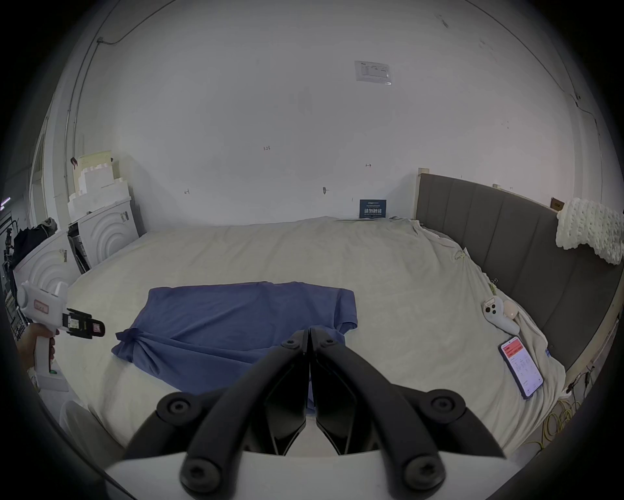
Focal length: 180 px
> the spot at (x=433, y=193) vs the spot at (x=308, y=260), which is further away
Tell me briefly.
Farther: the spot at (x=433, y=193)
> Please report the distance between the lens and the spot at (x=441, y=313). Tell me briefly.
Estimated at 37.4 centimetres.
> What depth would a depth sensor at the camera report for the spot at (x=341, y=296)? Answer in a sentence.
The spot at (x=341, y=296) sits about 44.9 centimetres away.
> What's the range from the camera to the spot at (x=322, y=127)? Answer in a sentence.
It's about 94.0 centimetres away.
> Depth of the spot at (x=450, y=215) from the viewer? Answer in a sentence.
The depth is 67.1 centimetres.
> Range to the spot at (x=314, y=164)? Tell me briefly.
104.2 centimetres.
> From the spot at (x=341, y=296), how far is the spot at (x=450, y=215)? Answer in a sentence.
That's roughly 65.1 centimetres.
